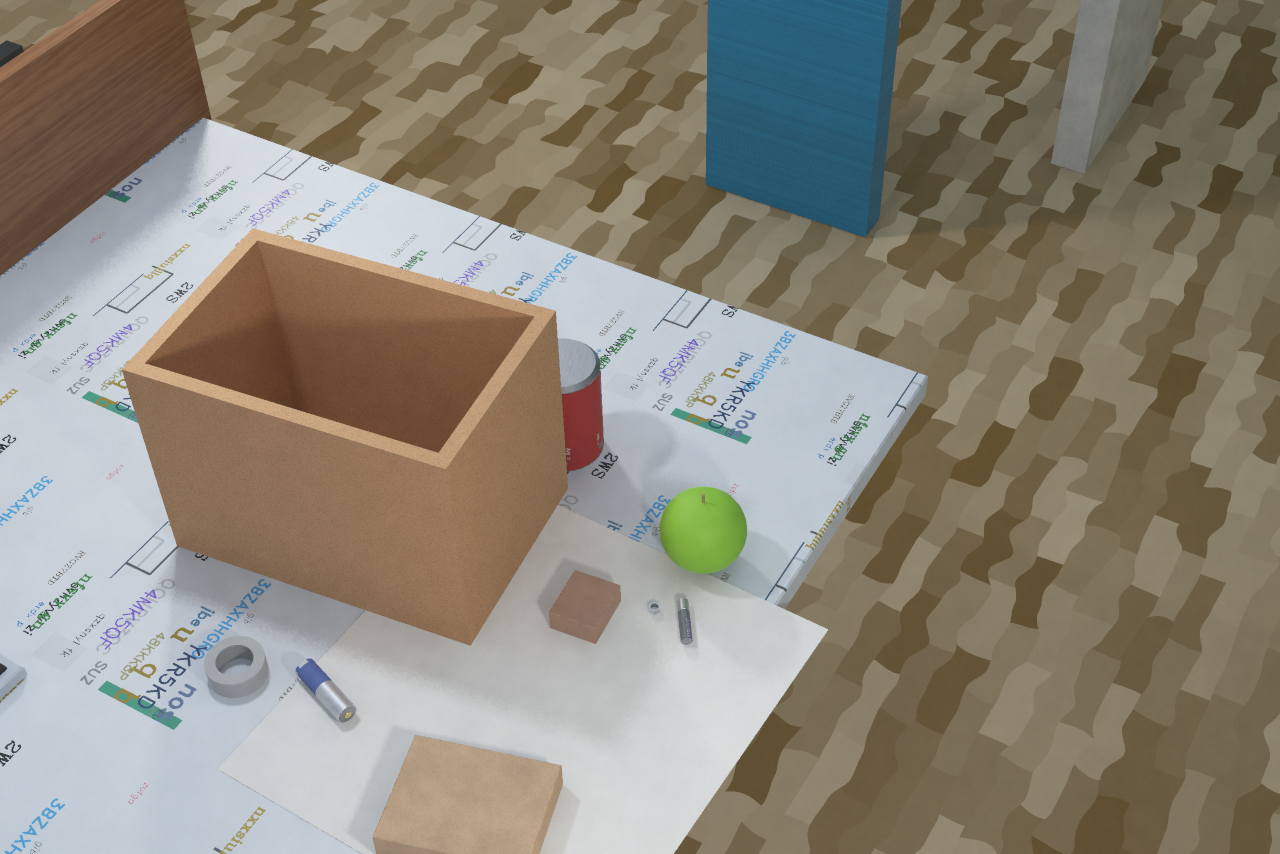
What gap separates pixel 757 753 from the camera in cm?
223.4

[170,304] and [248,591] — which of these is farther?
[170,304]

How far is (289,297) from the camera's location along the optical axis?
5.131 ft

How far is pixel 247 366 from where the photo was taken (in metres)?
1.571

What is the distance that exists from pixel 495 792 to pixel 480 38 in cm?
237.2

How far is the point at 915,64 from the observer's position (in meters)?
3.359

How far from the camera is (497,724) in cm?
142.2

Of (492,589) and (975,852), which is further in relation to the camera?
(975,852)

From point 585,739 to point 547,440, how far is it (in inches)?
10.67

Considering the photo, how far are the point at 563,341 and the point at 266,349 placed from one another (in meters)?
0.276

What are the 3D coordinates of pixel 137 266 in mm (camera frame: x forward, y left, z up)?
(1853, 541, 173)

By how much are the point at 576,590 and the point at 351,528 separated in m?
0.203

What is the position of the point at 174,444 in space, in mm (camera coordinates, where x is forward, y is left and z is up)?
(1455, 394, -15)

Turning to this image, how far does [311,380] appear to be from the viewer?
1.635 meters

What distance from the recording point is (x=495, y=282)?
182.4 centimetres

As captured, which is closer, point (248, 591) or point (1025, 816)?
point (248, 591)

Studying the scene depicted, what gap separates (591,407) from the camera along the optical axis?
1.579 meters
